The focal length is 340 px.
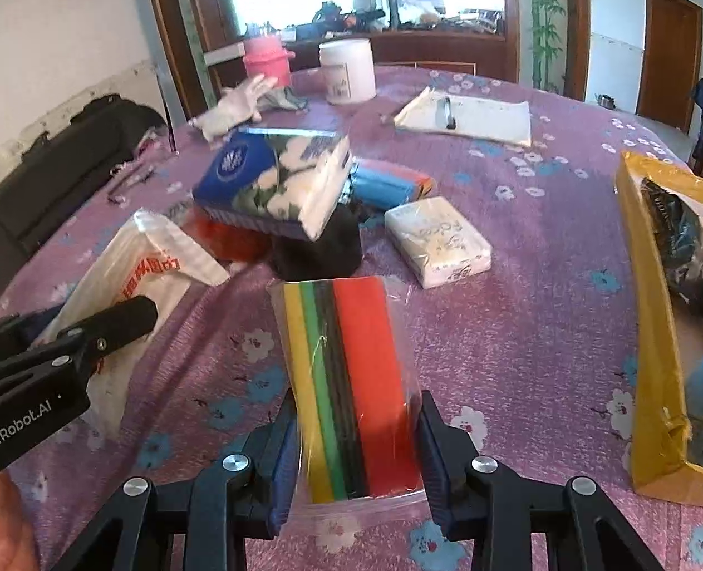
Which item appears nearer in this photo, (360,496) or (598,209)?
(360,496)

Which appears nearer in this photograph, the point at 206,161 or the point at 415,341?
the point at 415,341

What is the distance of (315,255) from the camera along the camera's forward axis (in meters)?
0.194

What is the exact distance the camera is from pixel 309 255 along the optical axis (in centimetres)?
19.4

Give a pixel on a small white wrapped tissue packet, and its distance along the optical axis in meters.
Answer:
(438,244), 0.196 meters

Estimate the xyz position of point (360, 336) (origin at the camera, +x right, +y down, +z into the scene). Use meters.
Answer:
(0.003, 0.017, 0.114)

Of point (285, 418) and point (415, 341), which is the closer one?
point (285, 418)

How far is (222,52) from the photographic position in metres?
1.101

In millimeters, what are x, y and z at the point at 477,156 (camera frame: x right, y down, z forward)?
(128, -133, 315)

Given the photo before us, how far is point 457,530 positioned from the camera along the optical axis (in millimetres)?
60

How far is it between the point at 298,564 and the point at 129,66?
78.01 inches

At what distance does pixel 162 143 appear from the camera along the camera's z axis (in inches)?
19.76

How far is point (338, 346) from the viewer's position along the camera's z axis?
0.364 feet

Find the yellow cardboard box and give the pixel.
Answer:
(649, 359)

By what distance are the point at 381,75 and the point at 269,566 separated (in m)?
0.707

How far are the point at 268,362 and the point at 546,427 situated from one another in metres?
0.142

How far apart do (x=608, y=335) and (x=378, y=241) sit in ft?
0.526

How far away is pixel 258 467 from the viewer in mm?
75

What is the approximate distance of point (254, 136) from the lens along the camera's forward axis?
16.8 cm
